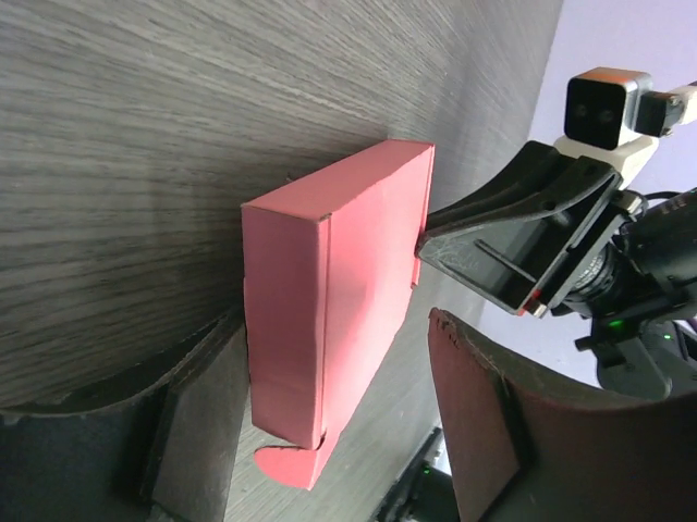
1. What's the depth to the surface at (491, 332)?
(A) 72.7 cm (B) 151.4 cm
(A) 72.7 cm
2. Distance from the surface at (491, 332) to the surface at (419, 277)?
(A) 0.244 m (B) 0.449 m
(B) 0.449 m
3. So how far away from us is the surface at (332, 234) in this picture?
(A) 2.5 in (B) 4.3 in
(B) 4.3 in
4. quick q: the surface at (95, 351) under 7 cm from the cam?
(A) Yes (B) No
(B) No
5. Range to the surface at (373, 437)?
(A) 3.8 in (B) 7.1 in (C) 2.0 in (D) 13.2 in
(D) 13.2 in
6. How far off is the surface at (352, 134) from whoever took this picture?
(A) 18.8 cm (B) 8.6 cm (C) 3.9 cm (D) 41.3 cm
(A) 18.8 cm
